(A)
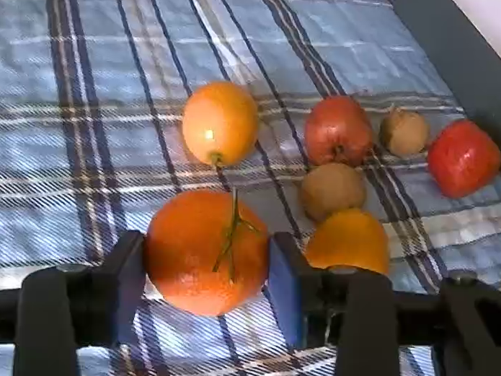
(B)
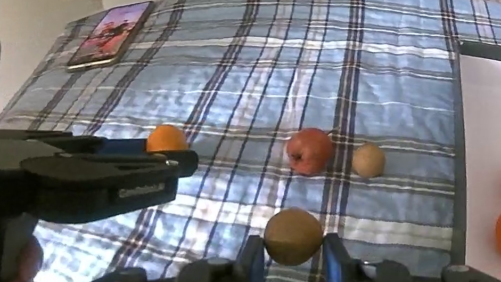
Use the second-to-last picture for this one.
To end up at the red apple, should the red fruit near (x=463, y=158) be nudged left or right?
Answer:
left
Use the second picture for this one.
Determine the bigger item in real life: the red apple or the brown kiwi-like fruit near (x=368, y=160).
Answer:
red apple
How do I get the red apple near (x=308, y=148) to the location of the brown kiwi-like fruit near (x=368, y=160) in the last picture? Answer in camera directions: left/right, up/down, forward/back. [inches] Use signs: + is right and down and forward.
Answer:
[+1.5, +0.3, -0.2]
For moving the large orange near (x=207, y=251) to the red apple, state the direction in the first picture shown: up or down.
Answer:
up
